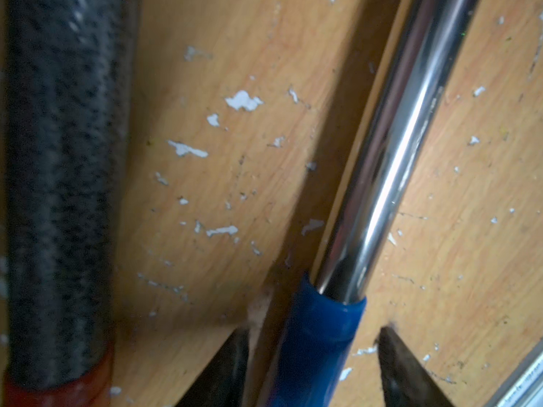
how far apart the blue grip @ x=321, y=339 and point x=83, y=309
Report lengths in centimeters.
7.1 cm
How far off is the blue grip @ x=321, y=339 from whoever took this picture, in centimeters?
8.1 cm
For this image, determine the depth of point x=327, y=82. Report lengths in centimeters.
8.3 cm
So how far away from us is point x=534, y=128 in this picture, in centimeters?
8.9 cm
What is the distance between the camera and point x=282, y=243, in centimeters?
9.8 cm
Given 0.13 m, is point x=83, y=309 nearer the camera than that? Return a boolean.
true
